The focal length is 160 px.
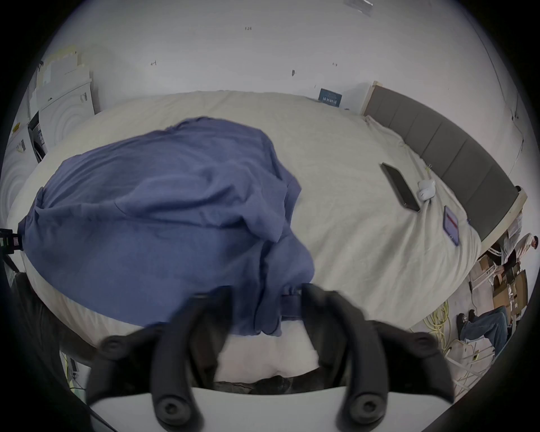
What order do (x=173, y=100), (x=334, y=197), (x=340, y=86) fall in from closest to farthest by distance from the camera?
(x=334, y=197) < (x=173, y=100) < (x=340, y=86)

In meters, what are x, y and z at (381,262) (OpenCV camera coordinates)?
(0.148, 0.061, 0.175)

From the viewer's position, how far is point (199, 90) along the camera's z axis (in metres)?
0.79

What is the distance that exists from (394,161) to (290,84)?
2.874 feet

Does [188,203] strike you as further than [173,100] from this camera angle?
No

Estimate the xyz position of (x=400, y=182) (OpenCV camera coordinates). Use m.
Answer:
(0.352, -0.091, 0.334)

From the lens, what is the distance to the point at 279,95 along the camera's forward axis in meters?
0.78

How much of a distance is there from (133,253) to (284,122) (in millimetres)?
459

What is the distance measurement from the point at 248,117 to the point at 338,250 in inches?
16.18

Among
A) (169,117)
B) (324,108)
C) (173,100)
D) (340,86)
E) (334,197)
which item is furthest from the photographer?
(340,86)

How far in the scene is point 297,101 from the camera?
0.69 meters

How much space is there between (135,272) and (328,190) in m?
0.30

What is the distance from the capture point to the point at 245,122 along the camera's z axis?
36.6 centimetres

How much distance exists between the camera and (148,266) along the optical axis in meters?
0.16

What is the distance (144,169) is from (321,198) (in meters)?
0.35

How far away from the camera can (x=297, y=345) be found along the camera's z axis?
113mm

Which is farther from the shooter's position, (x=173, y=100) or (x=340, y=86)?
(x=340, y=86)

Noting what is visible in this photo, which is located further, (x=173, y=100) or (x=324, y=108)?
(x=324, y=108)

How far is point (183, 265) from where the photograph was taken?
16.6 cm

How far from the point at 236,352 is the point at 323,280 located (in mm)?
110

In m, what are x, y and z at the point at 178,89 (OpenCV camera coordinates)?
(-0.638, -0.878, 0.756)

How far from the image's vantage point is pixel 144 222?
0.619 ft

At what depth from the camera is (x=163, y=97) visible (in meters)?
0.61
